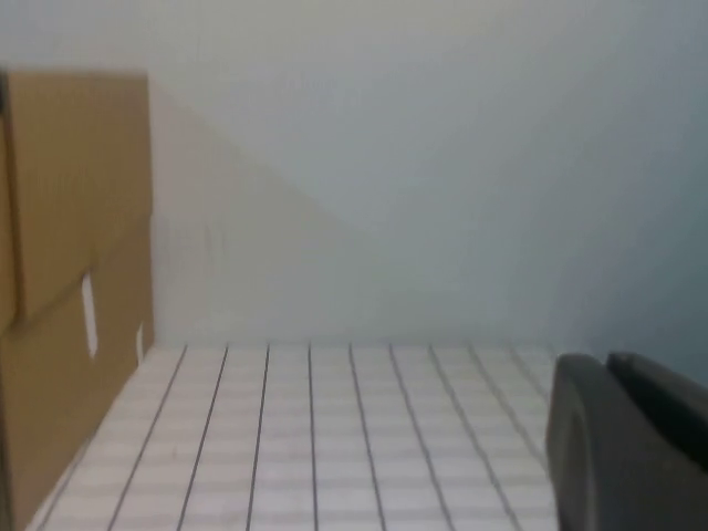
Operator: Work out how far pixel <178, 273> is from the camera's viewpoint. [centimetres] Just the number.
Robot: 80.2
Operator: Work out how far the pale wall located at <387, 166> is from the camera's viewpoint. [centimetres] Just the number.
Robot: 77.7
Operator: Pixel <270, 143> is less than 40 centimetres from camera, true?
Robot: no
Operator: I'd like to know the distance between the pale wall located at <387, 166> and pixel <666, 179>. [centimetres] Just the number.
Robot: 33.2
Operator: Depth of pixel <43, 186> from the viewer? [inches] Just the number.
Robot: 18.3
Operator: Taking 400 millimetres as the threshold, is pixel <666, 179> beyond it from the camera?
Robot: yes
